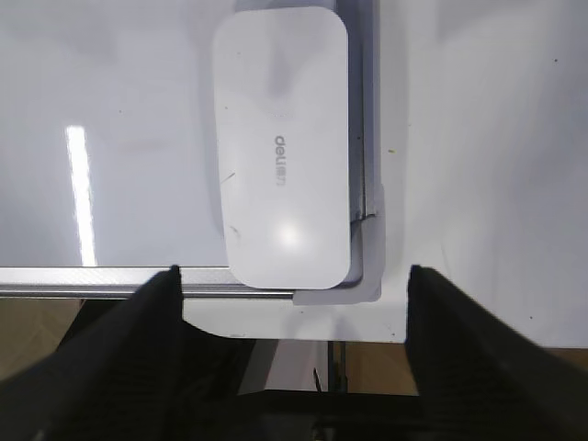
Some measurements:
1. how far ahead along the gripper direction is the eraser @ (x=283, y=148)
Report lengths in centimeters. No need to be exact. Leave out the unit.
9
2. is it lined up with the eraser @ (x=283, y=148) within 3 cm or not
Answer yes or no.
Yes.
